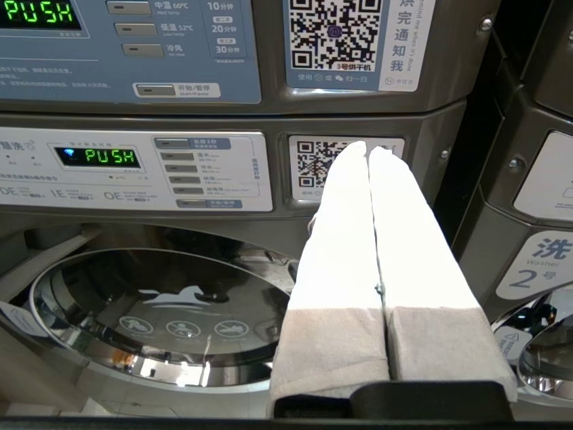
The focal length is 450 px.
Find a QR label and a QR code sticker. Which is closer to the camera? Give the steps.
QR label: at (315, 150), depth ~ 39.0 cm
QR code sticker: at (333, 13), depth ~ 29.3 cm
Compare the depths: 29.3 < 39.0
Closer: QR code sticker
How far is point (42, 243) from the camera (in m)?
0.540
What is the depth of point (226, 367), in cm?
78.1
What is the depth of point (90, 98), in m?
0.338
